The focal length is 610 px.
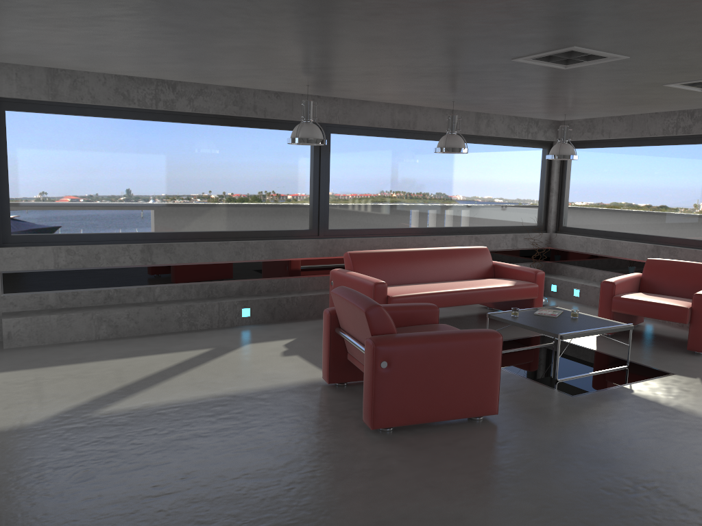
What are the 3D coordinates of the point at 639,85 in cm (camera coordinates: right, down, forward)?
(256, -157, 538)

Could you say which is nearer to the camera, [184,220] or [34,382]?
[34,382]

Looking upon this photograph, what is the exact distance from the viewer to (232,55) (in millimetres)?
4548

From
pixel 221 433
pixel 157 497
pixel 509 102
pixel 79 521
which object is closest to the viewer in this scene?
pixel 79 521

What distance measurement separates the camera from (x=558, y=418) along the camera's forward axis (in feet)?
15.1

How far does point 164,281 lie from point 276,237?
1.50m

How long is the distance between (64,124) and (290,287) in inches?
125

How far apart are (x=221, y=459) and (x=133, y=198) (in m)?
4.00

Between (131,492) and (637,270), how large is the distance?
7.62 m

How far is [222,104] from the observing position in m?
7.07

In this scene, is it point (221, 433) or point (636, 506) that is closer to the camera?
point (636, 506)

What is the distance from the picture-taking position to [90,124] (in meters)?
6.54

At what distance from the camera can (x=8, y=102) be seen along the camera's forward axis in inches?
240

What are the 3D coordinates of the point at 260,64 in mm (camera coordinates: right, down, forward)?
(-718, -1587, 4844)

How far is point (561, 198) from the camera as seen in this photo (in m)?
9.98

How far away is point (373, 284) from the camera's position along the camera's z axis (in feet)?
21.4

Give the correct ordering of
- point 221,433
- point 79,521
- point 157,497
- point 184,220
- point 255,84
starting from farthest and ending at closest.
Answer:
point 184,220
point 255,84
point 221,433
point 157,497
point 79,521

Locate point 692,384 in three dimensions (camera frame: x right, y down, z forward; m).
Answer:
(3.08, 1.10, 5.48)

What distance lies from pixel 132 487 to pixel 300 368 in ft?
7.75

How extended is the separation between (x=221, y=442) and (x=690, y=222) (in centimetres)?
706

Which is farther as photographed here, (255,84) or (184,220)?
(184,220)

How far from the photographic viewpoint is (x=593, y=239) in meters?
9.33

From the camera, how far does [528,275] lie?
7804 mm
